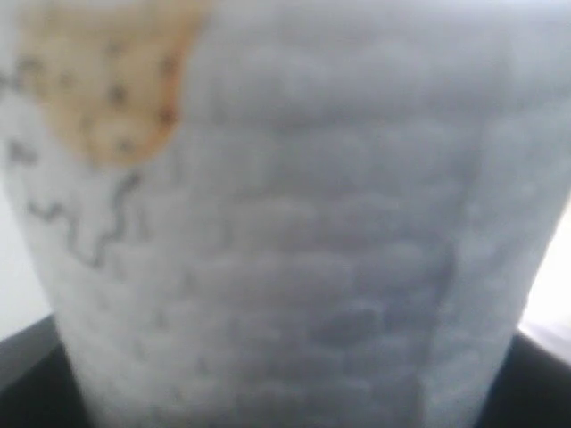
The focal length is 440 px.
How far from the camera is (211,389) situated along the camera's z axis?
5.6 cm

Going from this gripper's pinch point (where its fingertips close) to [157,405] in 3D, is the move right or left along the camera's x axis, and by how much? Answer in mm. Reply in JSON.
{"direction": "left", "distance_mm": 17}

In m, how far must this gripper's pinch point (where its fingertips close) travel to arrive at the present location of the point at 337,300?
0.07

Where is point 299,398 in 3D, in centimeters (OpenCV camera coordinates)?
(0.2, 2.8, 6.0)

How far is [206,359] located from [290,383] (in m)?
0.01

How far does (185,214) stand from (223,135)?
0.036ft

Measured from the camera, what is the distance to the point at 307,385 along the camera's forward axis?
2.36 inches

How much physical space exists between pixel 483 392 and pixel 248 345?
38 millimetres

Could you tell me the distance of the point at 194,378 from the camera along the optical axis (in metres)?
0.06

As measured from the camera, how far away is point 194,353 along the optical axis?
0.194 ft

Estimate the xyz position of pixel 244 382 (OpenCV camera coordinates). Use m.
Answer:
(-0.005, 0.026, 0.061)

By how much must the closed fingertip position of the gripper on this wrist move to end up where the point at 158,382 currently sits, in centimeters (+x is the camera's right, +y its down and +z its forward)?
(-1.8, -0.7, -6.1)

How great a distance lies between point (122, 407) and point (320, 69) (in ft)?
0.15

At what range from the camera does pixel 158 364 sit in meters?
0.06

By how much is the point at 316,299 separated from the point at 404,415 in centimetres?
1.7

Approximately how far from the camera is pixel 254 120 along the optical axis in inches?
1.86

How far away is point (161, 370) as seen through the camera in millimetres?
61

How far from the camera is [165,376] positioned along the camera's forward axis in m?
0.06

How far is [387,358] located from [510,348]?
2.3cm

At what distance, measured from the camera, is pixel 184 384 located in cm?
5.8

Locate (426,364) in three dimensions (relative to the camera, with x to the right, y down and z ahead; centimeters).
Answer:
(2.0, 2.4, 6.3)
